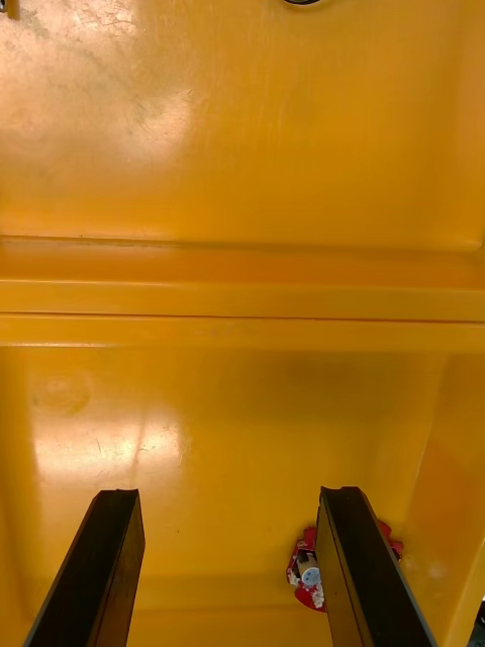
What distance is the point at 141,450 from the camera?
0.267m

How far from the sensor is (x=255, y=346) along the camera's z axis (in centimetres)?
17.6

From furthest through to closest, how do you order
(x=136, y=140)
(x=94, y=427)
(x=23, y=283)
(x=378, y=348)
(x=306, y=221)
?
(x=94, y=427) > (x=306, y=221) > (x=136, y=140) > (x=378, y=348) > (x=23, y=283)

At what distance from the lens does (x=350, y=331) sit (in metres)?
0.178

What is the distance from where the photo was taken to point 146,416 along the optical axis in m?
0.258

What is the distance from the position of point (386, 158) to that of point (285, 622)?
363 millimetres

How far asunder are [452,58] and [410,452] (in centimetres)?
24.6

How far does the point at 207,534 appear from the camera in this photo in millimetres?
298

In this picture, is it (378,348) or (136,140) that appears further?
(136,140)

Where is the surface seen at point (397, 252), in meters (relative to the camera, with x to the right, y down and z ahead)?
(0.097, -0.036, 0.233)

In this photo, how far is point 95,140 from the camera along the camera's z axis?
202mm

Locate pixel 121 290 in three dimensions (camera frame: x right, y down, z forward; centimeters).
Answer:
(-4.6, -0.9, 16.4)

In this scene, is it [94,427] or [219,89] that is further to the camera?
[94,427]

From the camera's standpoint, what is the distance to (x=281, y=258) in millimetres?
210

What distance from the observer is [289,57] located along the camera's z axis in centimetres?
19.5

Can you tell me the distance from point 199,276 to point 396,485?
234 mm

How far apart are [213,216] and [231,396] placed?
0.375 feet

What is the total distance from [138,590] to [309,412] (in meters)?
0.207

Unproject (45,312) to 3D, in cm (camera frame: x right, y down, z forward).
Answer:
(-7.8, 0.0, 16.4)

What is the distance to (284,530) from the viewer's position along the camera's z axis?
0.993 ft

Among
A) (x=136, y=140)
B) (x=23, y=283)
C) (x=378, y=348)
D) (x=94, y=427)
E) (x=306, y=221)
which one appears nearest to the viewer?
(x=23, y=283)

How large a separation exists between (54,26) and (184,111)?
0.069 metres

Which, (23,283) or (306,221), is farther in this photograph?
(306,221)
